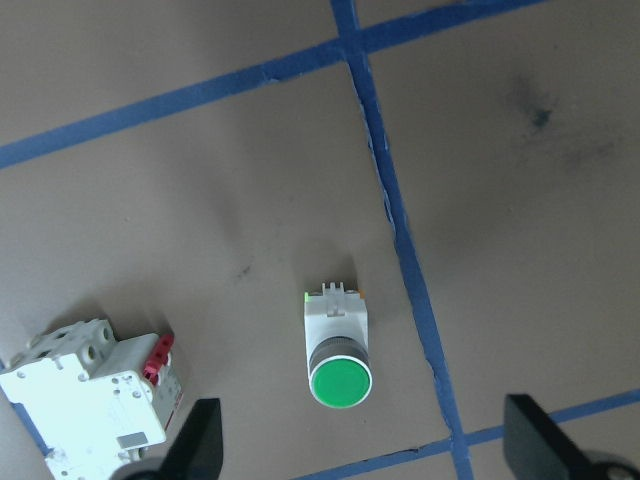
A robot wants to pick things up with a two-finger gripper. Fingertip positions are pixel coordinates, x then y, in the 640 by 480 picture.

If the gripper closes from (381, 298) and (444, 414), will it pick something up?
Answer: No

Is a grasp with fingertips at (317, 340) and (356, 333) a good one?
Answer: No

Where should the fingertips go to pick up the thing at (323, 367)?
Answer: [[285, 342], [388, 331]]

